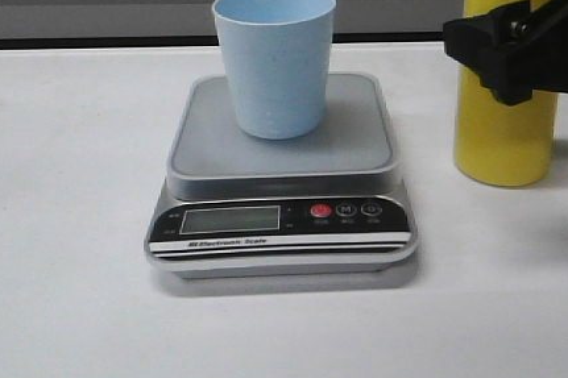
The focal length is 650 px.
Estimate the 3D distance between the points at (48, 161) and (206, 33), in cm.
24.7
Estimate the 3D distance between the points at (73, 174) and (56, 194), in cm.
2.7
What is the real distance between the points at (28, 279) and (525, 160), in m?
0.299
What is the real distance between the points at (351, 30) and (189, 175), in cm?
33.7
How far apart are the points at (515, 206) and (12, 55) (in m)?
0.505
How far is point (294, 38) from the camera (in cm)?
37.1
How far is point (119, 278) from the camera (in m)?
0.350
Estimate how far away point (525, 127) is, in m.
0.405
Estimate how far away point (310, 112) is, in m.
0.404
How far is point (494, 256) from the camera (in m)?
0.362
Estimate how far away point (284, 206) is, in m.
0.374
